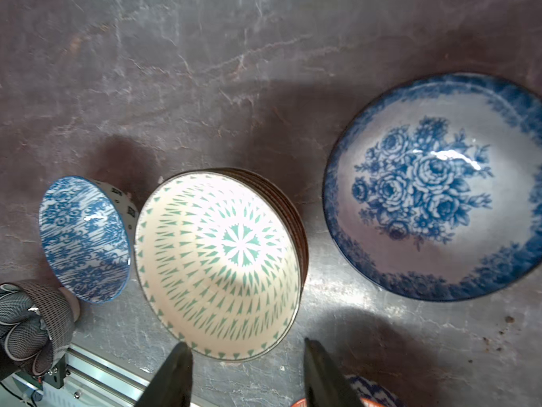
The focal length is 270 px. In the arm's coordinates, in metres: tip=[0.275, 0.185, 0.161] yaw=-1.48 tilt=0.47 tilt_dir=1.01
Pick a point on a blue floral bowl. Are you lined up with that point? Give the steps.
Blue floral bowl: pixel (451, 186)
Going straight down, the gripper lands at: (289, 278)
Error right in the image ≈ 0.093 m
Error up in the image ≈ 0.048 m
Image right, in the arm's axes = (cos(yaw), sin(yaw)) = (cos(-1.48), sin(-1.48)) = (0.091, -0.996)
Image up, in the arm's axes = (-sin(yaw), cos(yaw)) = (0.996, 0.091)
Move = error right × image right + error up × image up = 0.093 × (0.091, -0.996) + 0.048 × (0.996, 0.091) = (0.056, -0.088) m
Target = tip + move = (0.275, 0.185) + (0.056, -0.088) = (0.331, 0.097) m
Distance to move = √(0.056² + (-0.088)²) = 0.104 m
Lined up (within 0.02 m)? 0.104 ≥ 0.02, so no
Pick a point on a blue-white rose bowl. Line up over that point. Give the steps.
Blue-white rose bowl: pixel (88, 214)
Going straight down, the gripper lands at: (289, 278)
Error right in the image ≈ -0.242 m
Error up in the image ≈ 0.002 m
Image right, in the arm's axes = (cos(yaw), sin(yaw)) = (cos(-1.48), sin(-1.48)) = (0.091, -0.996)
Image up, in the arm's axes = (-sin(yaw), cos(yaw)) = (0.996, 0.091)
Move = error right × image right + error up × image up = -0.242 × (0.091, -0.996) + 0.002 × (0.996, 0.091) = (-0.020, 0.241) m
Target = tip + move = (0.275, 0.185) + (-0.020, 0.241) = (0.255, 0.426) m
Distance to move = √((-0.020)² + 0.241²) = 0.242 m
Lined up to begin with (within 0.02 m)? 0.242 ≥ 0.02, so no
